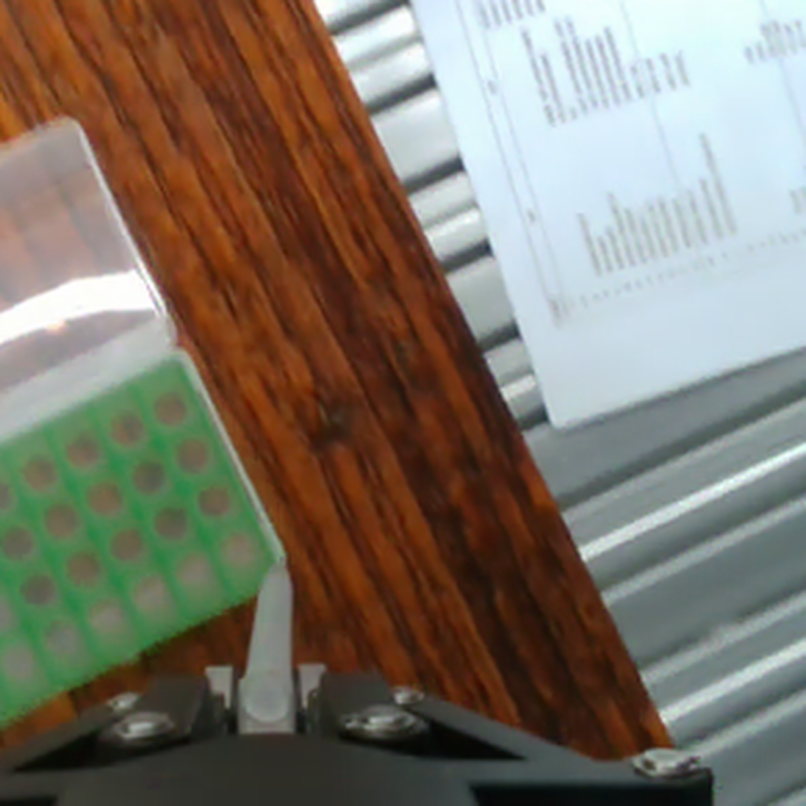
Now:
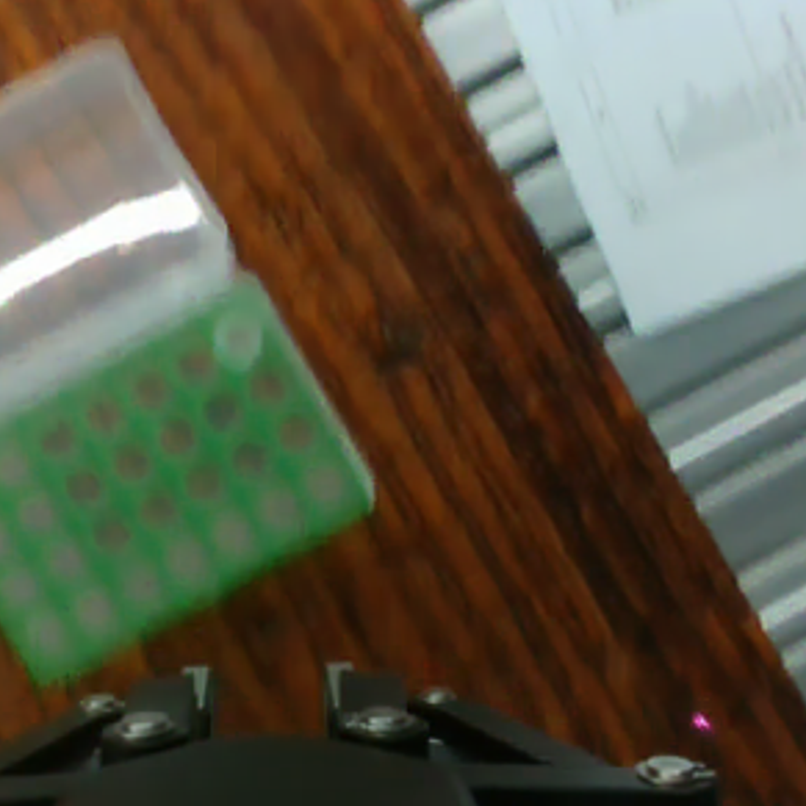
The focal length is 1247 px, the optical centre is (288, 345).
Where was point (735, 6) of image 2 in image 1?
[662, 129]
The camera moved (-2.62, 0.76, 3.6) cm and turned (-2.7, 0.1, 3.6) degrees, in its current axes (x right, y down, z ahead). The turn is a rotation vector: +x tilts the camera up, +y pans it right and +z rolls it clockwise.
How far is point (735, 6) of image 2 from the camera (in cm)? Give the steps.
Match in image 1: (662, 129)
Lens distortion: small
Without the rotation = (662, 129) rotated by (2.7, -0.1, -3.6) degrees = (647, 45)
Parallax in x = 647 − 735 = -88 px
Pixels from centre = 647 − 288 = 359 px
Depth = (focal length × move right − pixels from centre × move ahead) ÷ parallax = (1247 × (-2.62) − 359 × 3.6) ÷ (-88) = (-3267.14 − 1292.4) ÷ (-88) = -4559.54 ÷ (-88) = 51.8 cm
